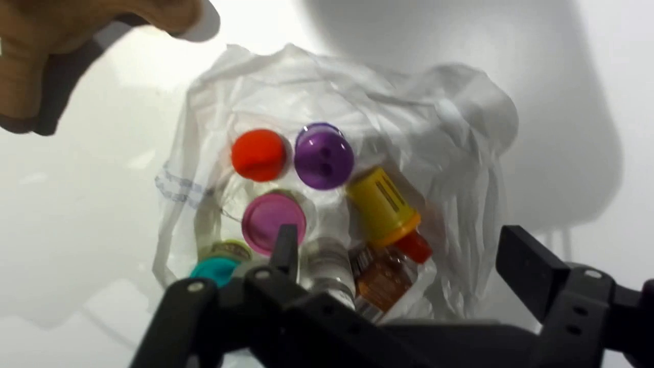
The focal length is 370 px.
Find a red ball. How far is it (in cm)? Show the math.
Location: (258, 155)
Edge pixels: (259, 129), (259, 182)
Span in the image = 182 - 129 = 53 px
Real span ≈ 4.3 cm
Distance = focal length · real span / span in the image = 370 · 4.3 / 53 = 30.0 cm
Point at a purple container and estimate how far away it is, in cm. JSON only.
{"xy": [324, 159], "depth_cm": 27.8}
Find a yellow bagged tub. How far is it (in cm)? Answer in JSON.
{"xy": [383, 204], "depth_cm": 30.6}
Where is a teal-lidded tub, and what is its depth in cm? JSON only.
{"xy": [216, 271], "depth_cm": 29.8}
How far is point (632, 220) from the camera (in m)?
0.373
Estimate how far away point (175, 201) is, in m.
0.301
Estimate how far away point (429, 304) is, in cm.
36.7
